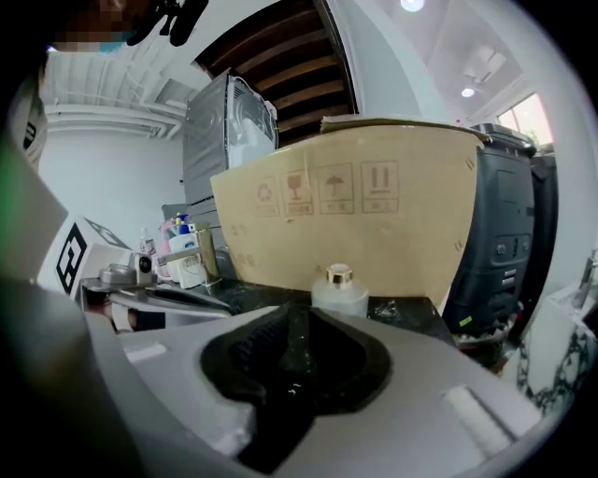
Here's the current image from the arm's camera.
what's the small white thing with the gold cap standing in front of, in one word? box
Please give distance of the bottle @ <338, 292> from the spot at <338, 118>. 21.9 cm
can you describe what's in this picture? a fisheye view past a gripper shows a small white bottle with a gold cap on a dark surface in front of a big cardboard box, with dark plastic bins to the right and more bottles to the left.
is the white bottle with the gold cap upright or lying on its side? upright
